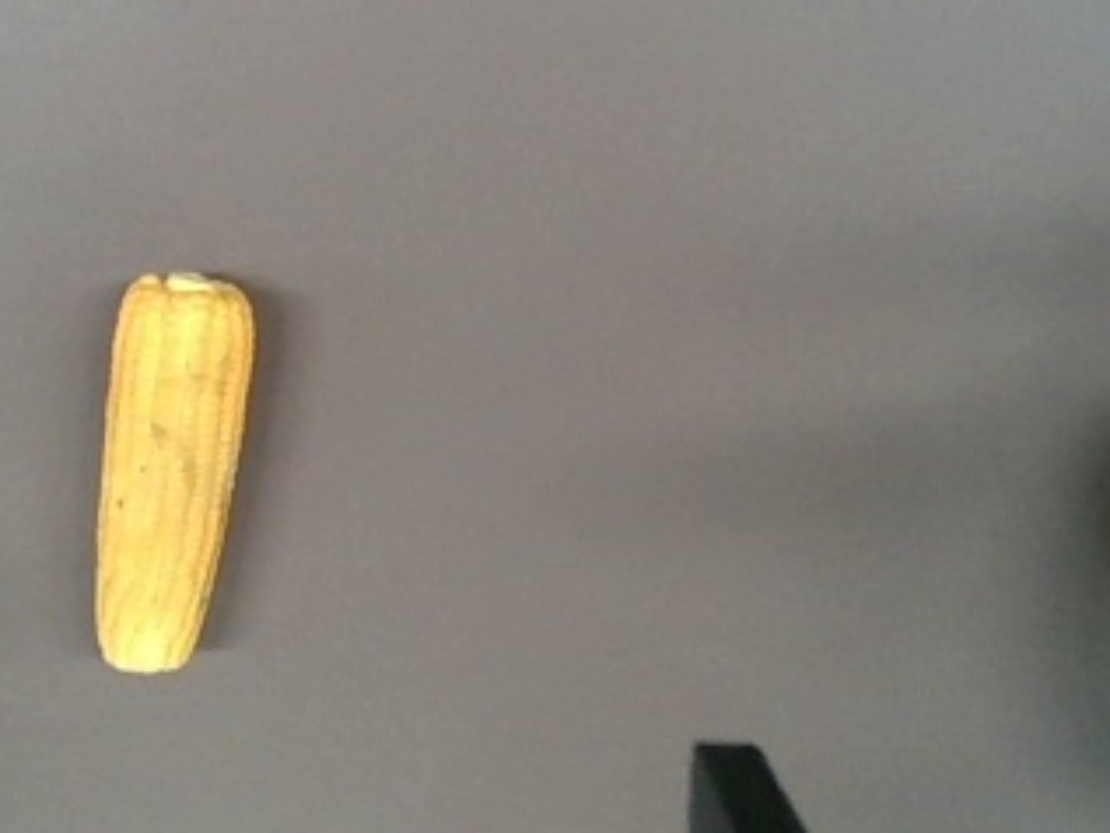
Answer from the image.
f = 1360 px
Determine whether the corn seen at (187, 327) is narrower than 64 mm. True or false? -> true
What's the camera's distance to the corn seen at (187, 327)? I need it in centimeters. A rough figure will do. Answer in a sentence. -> The distance between the lens and the corn seen at (187, 327) is 49 cm.
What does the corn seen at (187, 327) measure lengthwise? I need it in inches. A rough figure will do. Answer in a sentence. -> Lengthwise, the corn seen at (187, 327) comes in at around 6 in.
